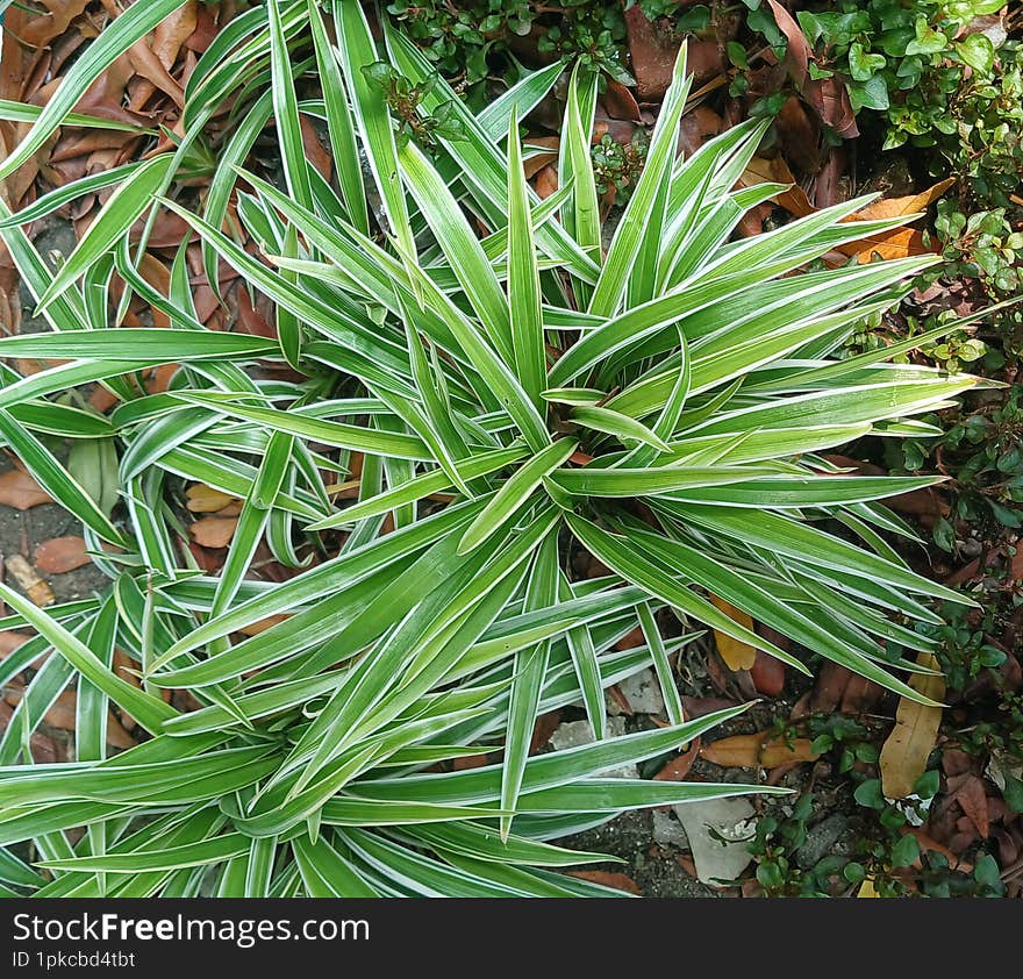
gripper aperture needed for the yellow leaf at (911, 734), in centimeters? My estimate is 2.3 centimeters.
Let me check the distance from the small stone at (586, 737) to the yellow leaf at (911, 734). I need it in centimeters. About 16.3 centimeters, straight-line.
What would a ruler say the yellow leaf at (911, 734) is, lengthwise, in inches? My estimate is 2.9 inches.
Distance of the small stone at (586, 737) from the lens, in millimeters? Estimated at 673 millimeters.
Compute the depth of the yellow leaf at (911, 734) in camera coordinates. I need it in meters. Its depth is about 0.662 meters.
